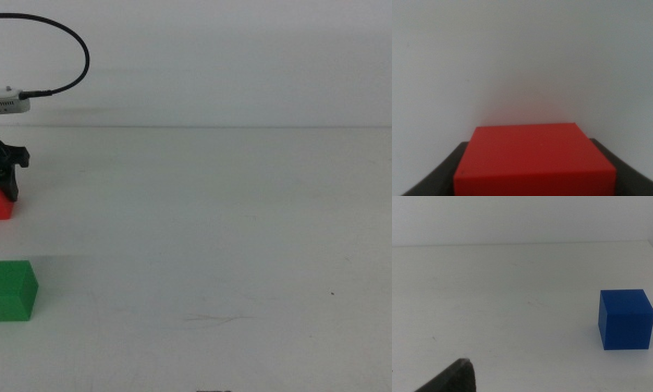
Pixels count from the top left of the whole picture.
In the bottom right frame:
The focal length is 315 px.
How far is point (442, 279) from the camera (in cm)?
50.9
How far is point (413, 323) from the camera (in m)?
0.41
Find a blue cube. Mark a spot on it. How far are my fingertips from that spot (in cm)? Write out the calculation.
Where the fingertips would meet: pixel (572, 379), depth ~ 11.9 cm
Blue cube: pixel (626, 318), depth ~ 34.1 cm
Forward = object depth - fingertip depth = 34.1 - 11.9 = 22.2 cm
Right of the fingertips ~ 7.0 cm
Down from the fingertips ~ -0.6 cm
Total distance = sqrt(forward**2 + right**2 + down**2) = sqrt(22.2**2 + 7.0**2 + (-0.6)**2) = 23.3 cm
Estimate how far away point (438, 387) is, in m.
0.09
